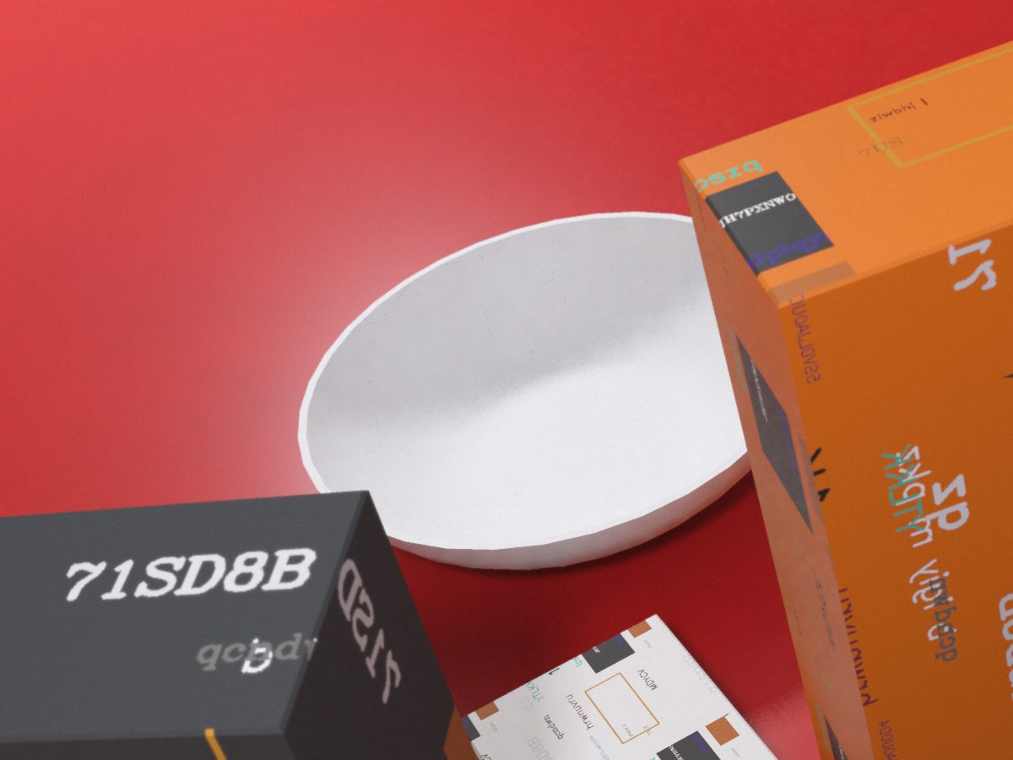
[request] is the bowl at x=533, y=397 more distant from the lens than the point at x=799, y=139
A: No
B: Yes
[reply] B
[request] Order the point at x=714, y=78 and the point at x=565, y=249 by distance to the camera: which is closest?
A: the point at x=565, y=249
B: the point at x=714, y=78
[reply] A
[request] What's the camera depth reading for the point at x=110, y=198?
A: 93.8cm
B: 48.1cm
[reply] A
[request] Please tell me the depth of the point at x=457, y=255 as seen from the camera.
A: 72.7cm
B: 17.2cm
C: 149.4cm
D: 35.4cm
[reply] A
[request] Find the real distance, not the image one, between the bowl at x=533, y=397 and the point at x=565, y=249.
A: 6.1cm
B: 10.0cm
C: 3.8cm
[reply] A
